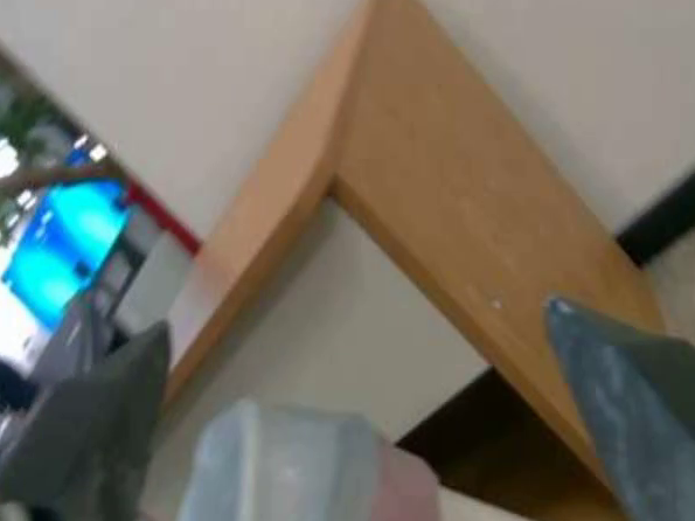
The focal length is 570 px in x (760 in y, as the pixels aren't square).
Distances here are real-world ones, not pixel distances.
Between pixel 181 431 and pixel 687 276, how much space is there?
2.016 feet

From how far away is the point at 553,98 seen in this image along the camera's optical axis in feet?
2.238

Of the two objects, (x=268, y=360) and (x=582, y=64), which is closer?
(x=268, y=360)

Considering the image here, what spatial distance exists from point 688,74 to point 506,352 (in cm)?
40.6

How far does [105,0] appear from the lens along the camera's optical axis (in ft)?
2.453

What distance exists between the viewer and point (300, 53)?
0.721 meters

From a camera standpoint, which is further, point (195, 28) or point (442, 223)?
point (195, 28)

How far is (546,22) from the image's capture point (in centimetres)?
64.8

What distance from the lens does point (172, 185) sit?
2.814 feet

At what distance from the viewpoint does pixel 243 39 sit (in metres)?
0.729

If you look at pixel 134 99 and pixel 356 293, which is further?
pixel 134 99

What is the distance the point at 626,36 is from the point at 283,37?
39.1 cm

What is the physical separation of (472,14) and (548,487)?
399 millimetres

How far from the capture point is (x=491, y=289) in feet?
1.427

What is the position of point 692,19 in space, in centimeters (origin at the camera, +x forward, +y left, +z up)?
(61.7, -35.9, 18.8)

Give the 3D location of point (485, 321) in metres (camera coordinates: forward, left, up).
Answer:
(0.405, -0.096, -0.032)

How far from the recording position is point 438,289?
0.393 meters

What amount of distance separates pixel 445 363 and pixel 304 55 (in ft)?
1.333

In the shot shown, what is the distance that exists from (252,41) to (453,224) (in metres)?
0.398

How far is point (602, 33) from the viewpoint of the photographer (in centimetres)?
64.1

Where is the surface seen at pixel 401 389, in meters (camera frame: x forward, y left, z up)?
(0.451, -0.042, -0.076)
